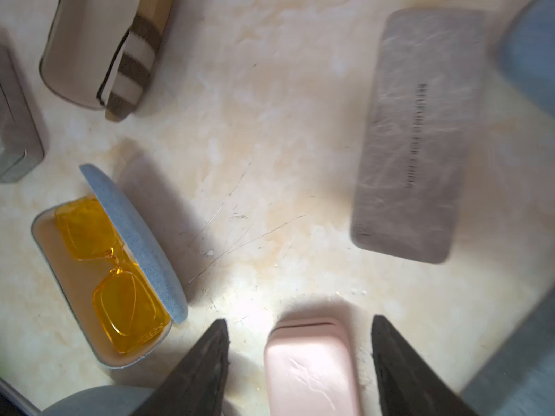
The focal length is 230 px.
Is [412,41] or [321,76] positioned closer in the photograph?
[412,41]

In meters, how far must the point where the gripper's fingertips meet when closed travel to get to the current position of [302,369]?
0.111

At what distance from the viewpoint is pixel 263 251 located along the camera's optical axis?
0.224m

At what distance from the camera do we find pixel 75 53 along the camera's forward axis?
24.9 centimetres

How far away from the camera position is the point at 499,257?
0.546ft

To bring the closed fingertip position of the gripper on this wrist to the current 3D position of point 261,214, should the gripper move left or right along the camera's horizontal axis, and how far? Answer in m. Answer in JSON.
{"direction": "left", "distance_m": 0.023}

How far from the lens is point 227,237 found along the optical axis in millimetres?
236

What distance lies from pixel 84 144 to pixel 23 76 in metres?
0.142

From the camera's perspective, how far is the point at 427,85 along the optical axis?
0.156 metres

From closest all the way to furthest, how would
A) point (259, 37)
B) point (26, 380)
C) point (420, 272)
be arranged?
1. point (420, 272)
2. point (259, 37)
3. point (26, 380)

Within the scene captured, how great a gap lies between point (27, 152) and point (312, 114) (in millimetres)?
336

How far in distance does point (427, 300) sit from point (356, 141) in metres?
0.136

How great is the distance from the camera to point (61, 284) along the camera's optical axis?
22.2cm

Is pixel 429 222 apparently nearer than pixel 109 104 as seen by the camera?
Yes

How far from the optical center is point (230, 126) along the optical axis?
240 millimetres

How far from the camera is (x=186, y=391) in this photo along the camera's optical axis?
0.218 feet

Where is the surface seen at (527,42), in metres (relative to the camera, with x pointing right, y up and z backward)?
(0.165, 0.103, -0.140)

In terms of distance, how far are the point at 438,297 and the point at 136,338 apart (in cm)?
26.4

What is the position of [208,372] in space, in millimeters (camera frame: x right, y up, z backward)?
(-22, -51, -80)

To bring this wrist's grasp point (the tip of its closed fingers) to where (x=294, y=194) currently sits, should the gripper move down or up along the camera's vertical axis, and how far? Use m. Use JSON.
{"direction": "up", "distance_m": 0.061}

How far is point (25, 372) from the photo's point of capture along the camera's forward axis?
30.9 centimetres

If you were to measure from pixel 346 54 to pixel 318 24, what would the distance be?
0.041m

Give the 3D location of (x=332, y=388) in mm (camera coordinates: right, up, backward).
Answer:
(42, -128, -175)

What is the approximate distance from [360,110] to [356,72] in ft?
0.108

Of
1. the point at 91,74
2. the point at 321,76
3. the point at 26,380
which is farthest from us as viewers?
the point at 26,380

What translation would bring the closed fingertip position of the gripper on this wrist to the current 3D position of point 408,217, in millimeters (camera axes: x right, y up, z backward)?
(84, 43, -62)

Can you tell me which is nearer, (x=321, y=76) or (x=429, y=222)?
(x=429, y=222)
